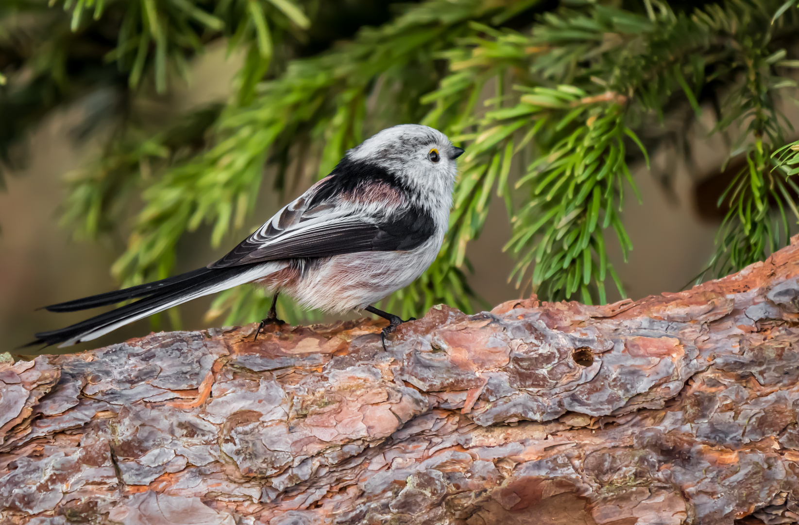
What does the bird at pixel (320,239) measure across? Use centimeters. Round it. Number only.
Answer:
5
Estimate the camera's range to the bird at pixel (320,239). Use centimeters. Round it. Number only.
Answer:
23
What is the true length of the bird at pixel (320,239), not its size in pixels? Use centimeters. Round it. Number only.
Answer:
13
